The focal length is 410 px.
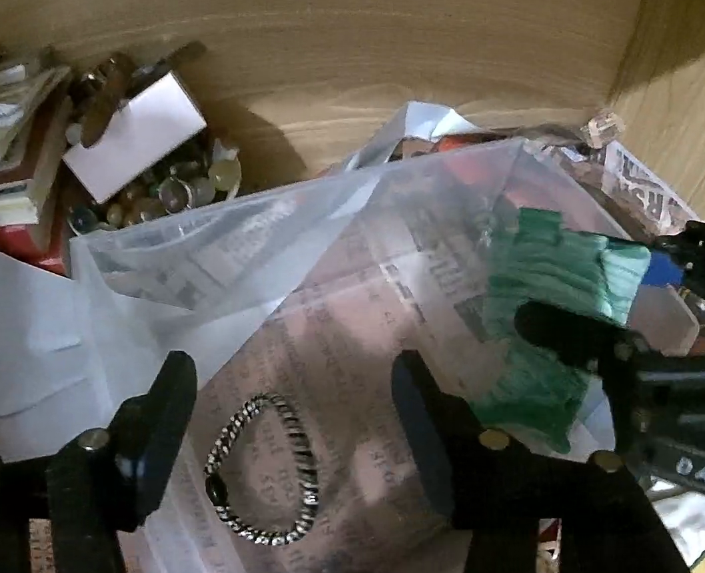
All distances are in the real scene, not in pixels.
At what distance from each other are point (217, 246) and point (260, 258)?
0.03 metres

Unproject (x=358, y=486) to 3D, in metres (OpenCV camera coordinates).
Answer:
(0.005, 0.089, 0.167)

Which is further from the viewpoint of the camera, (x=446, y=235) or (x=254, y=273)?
(x=446, y=235)

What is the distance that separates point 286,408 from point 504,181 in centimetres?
19.5

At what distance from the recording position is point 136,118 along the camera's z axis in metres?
0.17

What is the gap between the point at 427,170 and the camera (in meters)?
0.20

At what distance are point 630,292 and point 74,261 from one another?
0.22m

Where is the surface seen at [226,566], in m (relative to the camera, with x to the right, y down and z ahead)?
(-0.047, 0.117, 0.134)

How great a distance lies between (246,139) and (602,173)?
36.4 centimetres

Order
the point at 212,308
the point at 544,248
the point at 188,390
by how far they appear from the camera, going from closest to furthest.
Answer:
1. the point at 188,390
2. the point at 544,248
3. the point at 212,308

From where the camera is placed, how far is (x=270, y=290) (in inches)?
8.61

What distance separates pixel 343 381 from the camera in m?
0.20

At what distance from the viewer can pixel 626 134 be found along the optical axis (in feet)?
1.18

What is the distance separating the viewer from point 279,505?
156 mm

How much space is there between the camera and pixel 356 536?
0.15m

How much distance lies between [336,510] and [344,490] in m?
0.01

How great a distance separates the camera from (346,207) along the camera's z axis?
19.4 cm

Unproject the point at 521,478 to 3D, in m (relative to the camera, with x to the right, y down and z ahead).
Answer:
(0.034, 0.038, 0.070)

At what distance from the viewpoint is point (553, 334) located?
0.461ft

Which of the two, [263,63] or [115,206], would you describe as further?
[263,63]

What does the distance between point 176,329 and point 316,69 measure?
194 millimetres

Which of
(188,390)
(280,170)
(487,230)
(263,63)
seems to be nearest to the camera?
(188,390)

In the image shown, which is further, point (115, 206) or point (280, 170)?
point (280, 170)
